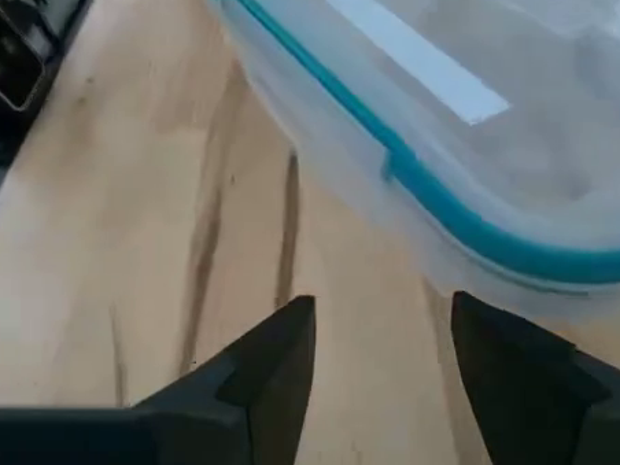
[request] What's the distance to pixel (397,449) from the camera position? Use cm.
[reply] Roughly 12.4 centimetres from the viewpoint.
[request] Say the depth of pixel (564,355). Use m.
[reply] Approximately 0.068 metres.
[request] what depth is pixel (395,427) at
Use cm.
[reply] Roughly 12.8 centimetres.
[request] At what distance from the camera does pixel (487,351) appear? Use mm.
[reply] The camera is 83 millimetres from pixel (487,351).
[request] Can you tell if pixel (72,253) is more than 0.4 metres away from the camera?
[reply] No.
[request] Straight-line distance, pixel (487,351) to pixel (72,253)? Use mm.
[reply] My estimate is 167 millimetres.
